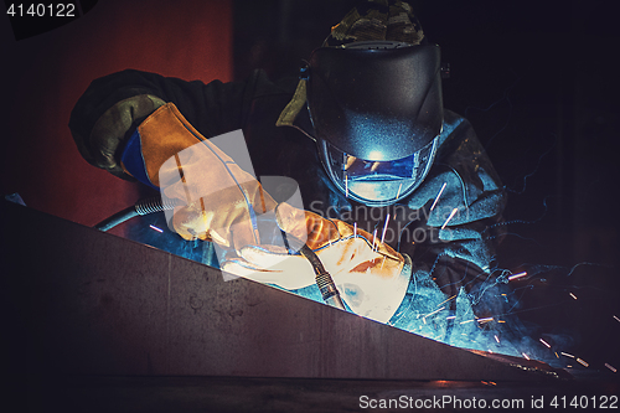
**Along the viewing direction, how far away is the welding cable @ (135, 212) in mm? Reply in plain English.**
It's 562 mm away.

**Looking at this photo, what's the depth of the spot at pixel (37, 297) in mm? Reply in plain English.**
It's roughly 333 mm from the lens.

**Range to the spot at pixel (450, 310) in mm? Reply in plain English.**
The spot at pixel (450, 310) sits about 677 mm away.

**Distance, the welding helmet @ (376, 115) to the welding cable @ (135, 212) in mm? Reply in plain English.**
Looks like 403 mm.

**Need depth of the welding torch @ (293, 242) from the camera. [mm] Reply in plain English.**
Depth: 552 mm.

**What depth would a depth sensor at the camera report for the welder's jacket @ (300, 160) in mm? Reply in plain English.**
The welder's jacket @ (300, 160) sits about 678 mm away.

